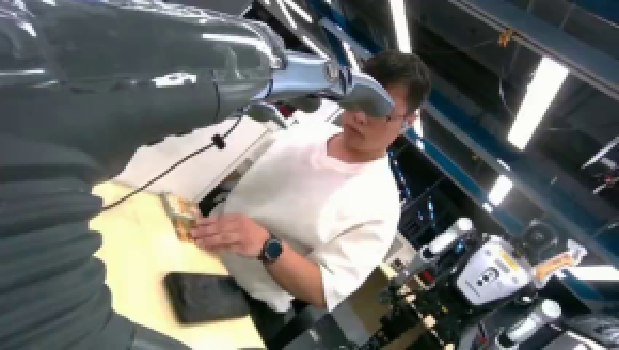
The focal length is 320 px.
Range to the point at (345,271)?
Roughly 65 centimeters from the viewpoint.
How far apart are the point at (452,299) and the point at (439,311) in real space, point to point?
approx 11 centimeters
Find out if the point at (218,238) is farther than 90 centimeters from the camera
no
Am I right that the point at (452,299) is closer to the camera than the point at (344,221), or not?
no
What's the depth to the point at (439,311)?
It's about 185 centimeters away.
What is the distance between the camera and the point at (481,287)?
It's about 169 centimeters away.
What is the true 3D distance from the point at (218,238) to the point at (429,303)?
Around 174 centimeters, point to point.
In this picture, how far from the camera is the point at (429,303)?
Its depth is about 190 centimeters.
